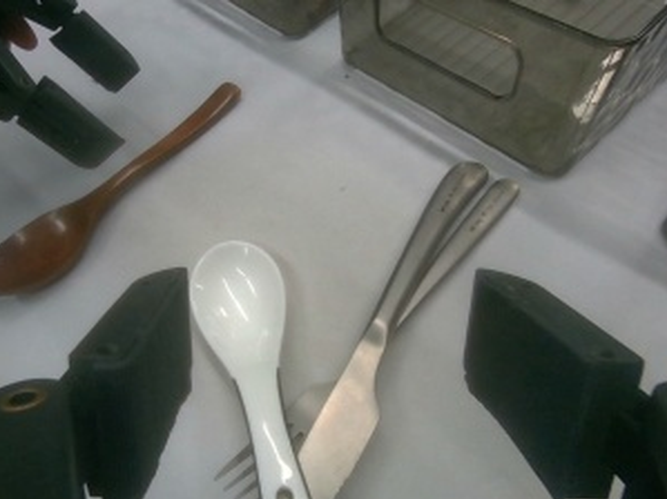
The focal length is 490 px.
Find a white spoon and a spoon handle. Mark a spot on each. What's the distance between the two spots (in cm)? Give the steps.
White spoon: at (237, 288), depth ≈ 22.1 cm
Spoon handle: at (224, 96), depth ≈ 29.4 cm
Gap in the image plane ≈ 11.4 cm
Depth gap = 29.4 − 22.1 = 7.3 cm
Total distance = √(gap in the image plane² + depth gap²) = √(11.4² + 7.3²) = 13.5 cm
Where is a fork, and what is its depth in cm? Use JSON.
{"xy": [491, 208], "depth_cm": 23.0}
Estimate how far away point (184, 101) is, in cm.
30.7
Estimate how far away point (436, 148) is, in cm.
25.7
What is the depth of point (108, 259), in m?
0.26
